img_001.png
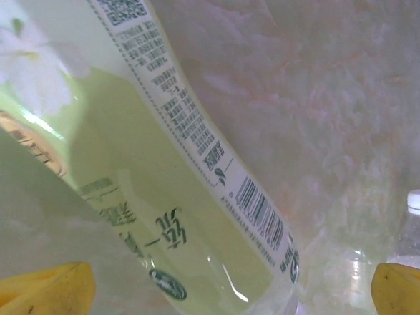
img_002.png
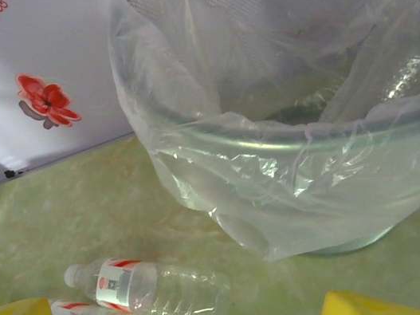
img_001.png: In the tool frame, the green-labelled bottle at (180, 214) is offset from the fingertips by 17 mm left, 17 mm up and 3 mm forward.
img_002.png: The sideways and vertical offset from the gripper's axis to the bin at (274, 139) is 37 mm right and 36 mm up.
